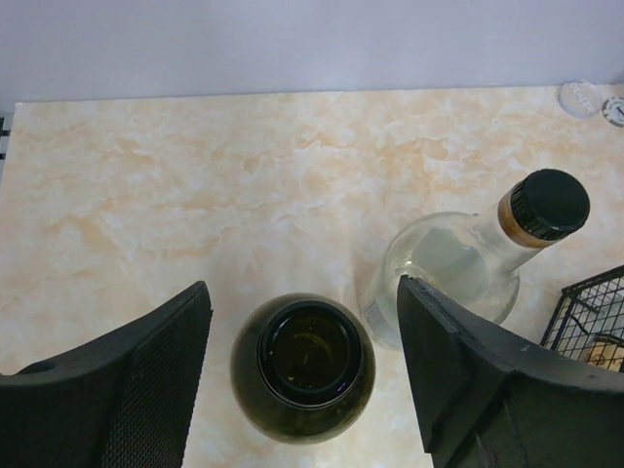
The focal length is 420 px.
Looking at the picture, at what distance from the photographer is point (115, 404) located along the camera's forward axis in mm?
72

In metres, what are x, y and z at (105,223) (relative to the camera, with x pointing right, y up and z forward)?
(-0.209, 0.010, 0.423)

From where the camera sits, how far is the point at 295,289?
0.408 m

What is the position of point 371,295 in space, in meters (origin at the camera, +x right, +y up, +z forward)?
(0.047, -0.049, 0.332)

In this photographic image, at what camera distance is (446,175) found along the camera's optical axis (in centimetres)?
45.5

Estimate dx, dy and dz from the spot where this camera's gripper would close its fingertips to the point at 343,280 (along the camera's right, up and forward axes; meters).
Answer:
(0.032, -0.026, 0.263)

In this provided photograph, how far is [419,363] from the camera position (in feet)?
0.402

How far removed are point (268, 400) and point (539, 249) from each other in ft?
0.442

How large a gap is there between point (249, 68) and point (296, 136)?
86 mm

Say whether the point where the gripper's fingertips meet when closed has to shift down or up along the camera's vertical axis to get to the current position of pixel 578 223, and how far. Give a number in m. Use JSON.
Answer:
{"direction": "up", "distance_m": 0.023}

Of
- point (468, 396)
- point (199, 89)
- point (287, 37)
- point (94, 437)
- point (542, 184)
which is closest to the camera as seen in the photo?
point (94, 437)

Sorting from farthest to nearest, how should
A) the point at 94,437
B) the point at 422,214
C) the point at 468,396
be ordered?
the point at 422,214
the point at 468,396
the point at 94,437

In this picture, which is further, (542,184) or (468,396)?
(542,184)

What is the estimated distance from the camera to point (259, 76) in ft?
1.501

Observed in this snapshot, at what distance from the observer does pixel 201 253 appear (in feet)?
1.364

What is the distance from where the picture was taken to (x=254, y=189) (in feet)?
1.447

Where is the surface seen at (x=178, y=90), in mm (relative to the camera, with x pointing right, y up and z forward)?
(-149, 161, 468)

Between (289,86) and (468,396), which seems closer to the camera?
(468,396)

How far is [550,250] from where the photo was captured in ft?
1.414

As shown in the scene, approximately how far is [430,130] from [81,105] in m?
0.393

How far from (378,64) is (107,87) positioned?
0.296 meters

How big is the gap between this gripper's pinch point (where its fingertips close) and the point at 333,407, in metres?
0.063

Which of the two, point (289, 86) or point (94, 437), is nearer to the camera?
point (94, 437)

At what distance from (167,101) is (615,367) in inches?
19.47

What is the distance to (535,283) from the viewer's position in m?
0.419

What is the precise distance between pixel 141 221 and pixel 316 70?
244 mm

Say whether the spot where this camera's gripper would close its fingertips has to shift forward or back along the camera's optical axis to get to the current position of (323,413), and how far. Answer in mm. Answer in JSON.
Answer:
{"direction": "forward", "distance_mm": 31}
